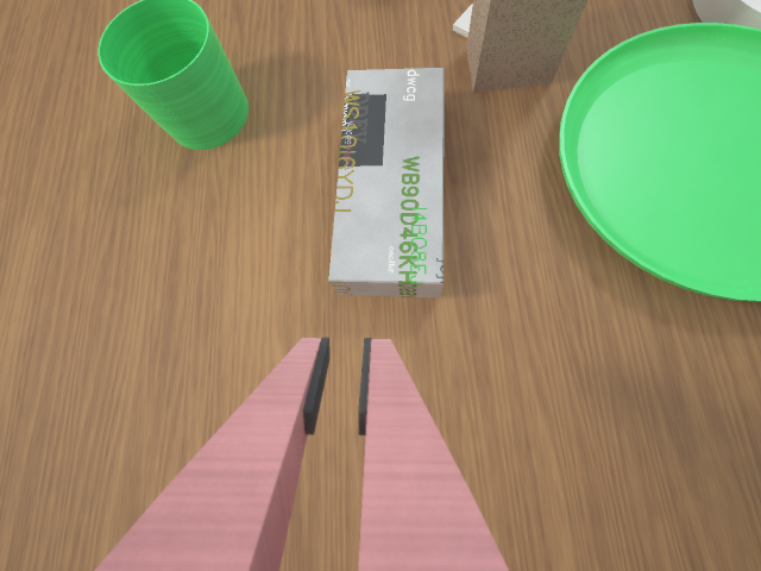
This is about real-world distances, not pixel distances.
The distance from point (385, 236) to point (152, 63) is 21 cm.
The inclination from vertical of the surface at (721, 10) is 0°.
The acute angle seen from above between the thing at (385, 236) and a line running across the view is 87°.
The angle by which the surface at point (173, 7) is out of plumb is 1°.
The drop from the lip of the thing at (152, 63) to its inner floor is 6 cm.
